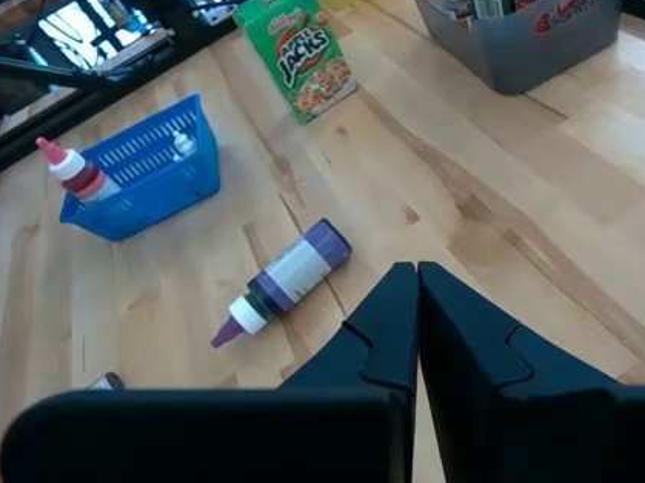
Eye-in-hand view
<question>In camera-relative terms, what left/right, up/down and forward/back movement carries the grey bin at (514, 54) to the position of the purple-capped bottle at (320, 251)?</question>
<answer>Left 152 millimeters, down 156 millimeters and back 41 millimeters.</answer>
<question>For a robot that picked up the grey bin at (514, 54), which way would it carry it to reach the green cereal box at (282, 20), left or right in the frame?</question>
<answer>Left.</answer>
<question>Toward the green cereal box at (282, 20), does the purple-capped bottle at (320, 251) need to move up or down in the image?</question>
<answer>Up.</answer>
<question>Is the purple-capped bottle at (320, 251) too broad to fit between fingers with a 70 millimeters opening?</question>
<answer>No.</answer>
